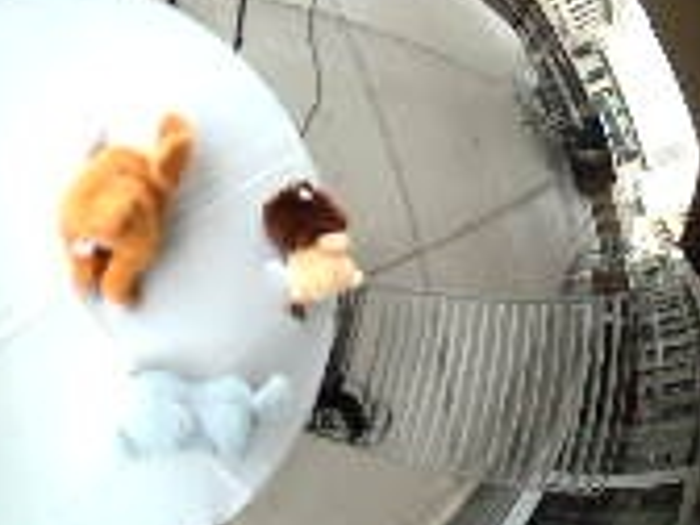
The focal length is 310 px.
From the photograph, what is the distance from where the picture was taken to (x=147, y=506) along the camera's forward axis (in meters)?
0.240

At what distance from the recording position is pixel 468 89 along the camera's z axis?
279.5cm

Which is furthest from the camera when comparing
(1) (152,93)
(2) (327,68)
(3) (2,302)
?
(2) (327,68)

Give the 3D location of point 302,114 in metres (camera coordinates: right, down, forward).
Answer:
(-0.202, -0.713, 1.420)

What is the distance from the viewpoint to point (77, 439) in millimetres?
204

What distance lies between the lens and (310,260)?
350mm

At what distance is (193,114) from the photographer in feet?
1.037

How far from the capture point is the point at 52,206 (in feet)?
0.674

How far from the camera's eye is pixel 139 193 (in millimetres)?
216

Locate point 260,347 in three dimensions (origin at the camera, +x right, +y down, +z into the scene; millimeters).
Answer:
(-103, 104, 360)

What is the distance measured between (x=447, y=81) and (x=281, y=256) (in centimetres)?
280.9

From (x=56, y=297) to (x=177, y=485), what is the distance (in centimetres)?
24.3

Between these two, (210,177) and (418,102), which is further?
(418,102)

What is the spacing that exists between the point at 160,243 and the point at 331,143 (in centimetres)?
137.4

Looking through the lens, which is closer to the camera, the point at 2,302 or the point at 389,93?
the point at 2,302

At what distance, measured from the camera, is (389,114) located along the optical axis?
189.0 cm

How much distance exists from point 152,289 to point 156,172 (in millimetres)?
125

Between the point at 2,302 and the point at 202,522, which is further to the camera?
the point at 202,522

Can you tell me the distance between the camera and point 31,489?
15.8 cm

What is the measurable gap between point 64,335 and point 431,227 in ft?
6.666

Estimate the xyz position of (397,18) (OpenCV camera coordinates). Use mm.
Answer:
(506, -1919, 2164)

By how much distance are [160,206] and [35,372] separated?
207 millimetres

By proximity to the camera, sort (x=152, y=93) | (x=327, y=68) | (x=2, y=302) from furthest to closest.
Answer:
(x=327, y=68) → (x=152, y=93) → (x=2, y=302)
